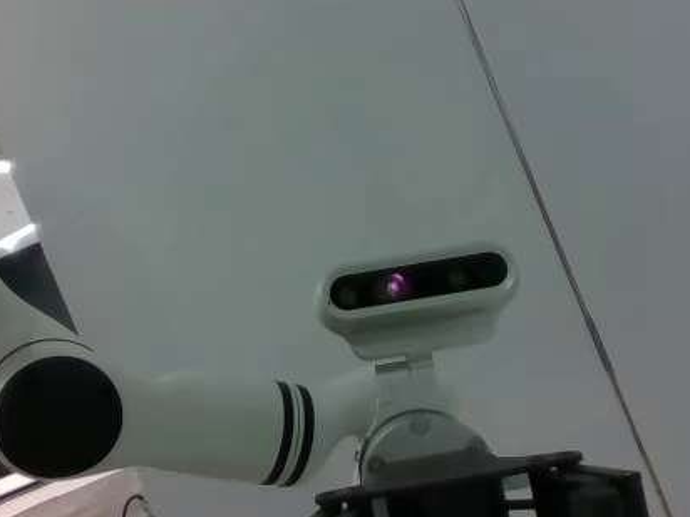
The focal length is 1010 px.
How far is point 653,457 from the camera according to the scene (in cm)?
79.5

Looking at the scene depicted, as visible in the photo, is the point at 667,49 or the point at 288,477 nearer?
the point at 288,477

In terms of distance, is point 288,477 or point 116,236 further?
point 116,236

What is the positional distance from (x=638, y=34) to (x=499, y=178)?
14.9 cm

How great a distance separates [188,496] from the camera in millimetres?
829

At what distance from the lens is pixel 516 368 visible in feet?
2.637

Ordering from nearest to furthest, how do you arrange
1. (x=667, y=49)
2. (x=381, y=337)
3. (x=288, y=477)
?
(x=381, y=337)
(x=288, y=477)
(x=667, y=49)

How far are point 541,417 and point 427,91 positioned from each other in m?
0.273

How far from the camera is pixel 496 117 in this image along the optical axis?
79.6cm

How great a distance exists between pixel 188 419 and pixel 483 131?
36.6 cm

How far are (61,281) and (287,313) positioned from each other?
19.5 centimetres

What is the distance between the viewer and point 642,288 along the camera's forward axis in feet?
2.591

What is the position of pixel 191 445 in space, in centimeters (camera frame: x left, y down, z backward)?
(8.4, 10.3, -55.3)

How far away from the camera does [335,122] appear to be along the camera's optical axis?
810 millimetres

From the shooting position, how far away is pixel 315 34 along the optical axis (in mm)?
809

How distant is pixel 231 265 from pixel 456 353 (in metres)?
0.195

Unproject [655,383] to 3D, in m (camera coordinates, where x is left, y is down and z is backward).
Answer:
(-0.240, 0.097, -0.792)

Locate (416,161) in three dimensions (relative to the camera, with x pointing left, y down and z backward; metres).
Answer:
(-0.056, -0.077, -0.804)

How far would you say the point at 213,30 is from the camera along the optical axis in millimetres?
818

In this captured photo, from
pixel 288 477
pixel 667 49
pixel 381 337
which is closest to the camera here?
pixel 381 337

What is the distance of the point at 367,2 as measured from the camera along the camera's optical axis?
0.803m

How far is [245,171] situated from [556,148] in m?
0.247

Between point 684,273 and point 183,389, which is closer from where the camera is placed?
point 183,389
